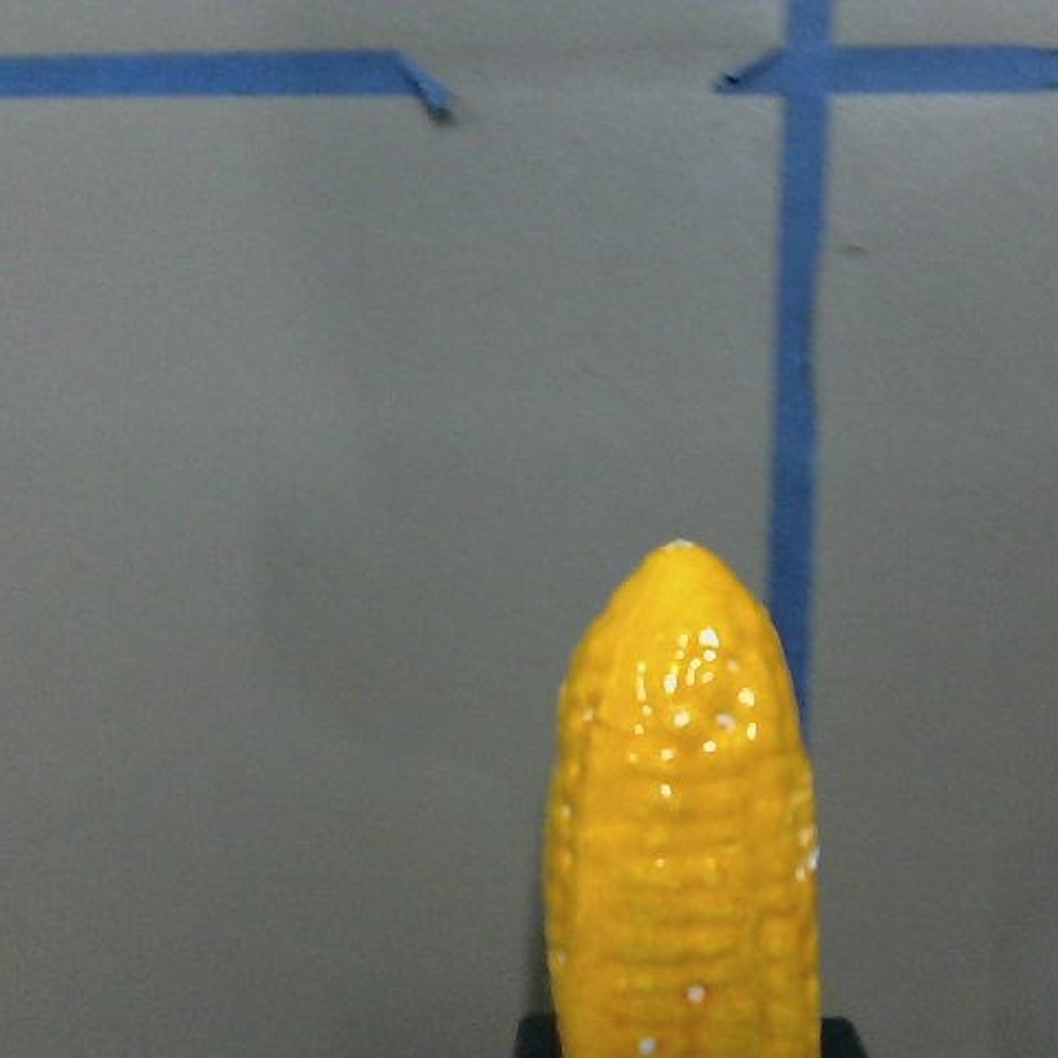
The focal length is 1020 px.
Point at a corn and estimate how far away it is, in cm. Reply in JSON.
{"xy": [684, 816], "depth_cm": 13.1}
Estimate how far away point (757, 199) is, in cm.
22.3
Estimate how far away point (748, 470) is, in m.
0.225
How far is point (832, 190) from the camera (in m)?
0.221
